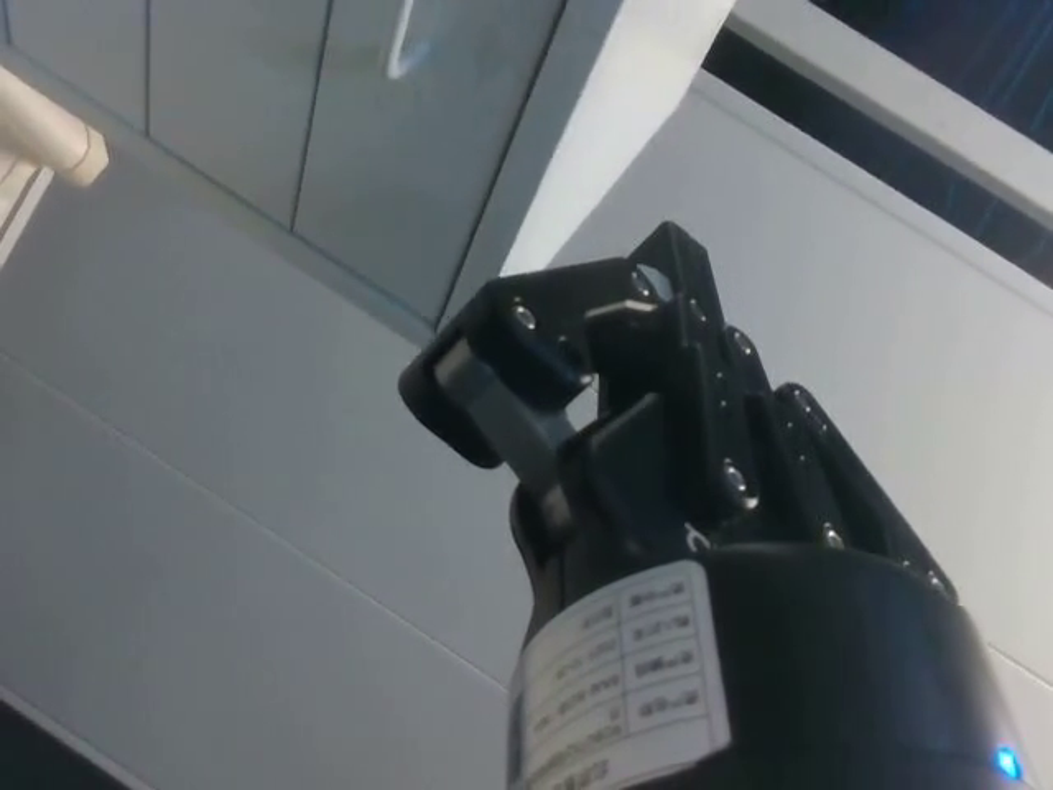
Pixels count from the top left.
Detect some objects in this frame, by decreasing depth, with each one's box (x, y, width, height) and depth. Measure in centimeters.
beige cylindrical object: [0, 69, 109, 117], 59.1 cm
gray cabinet: [7, 0, 139, 130], 42.2 cm
gray cabinet: [150, 0, 176, 227], 39.6 cm
gray cabinet: [295, 0, 266, 321], 35.7 cm

